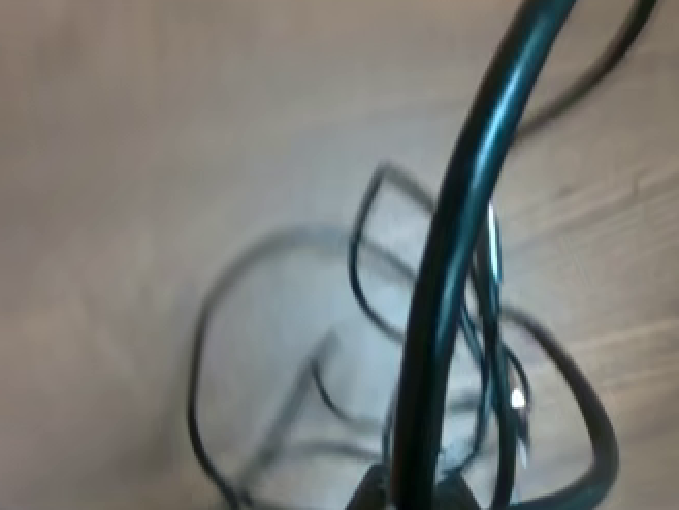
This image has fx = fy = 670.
**Camera-to-point at <277, 416> range?**
That's 466mm.

**What's the distance to the point at <360, 440> from the camera position?**
The camera is 465mm from the point at <360, 440>.

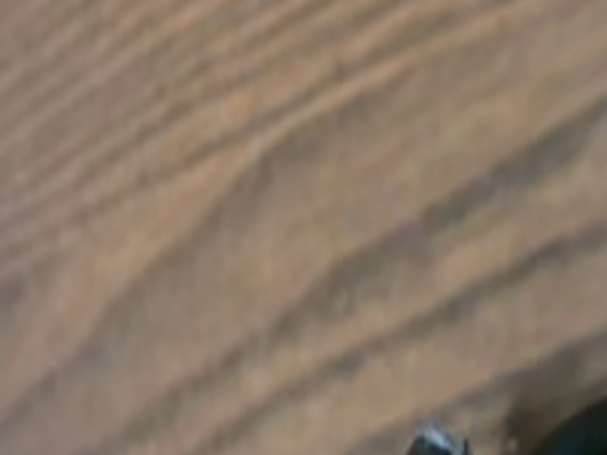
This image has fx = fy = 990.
**Camera-to-point at <462, 225> range?**
That's 112mm.

**What's the distance to the point at <535, 195> from the camera position?**
The camera is 104mm from the point at <535, 195>.

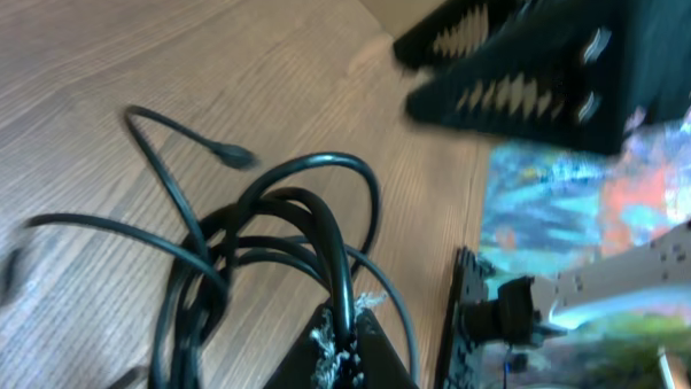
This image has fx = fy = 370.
**Camera-to-point at <610, 134> range?**
That's 132mm.

**What's the distance to the point at <281, 160> from the camera position?**
The camera is 522mm from the point at <281, 160>.

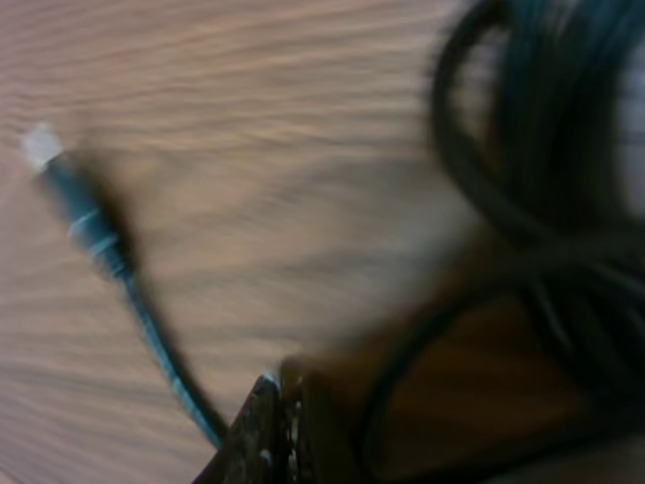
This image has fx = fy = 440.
**Camera-to-point at <629, 327> range?**
That's 69mm.

**What's the distance to the point at <235, 269> from the camera position?**
The camera is 107mm from the point at <235, 269>.

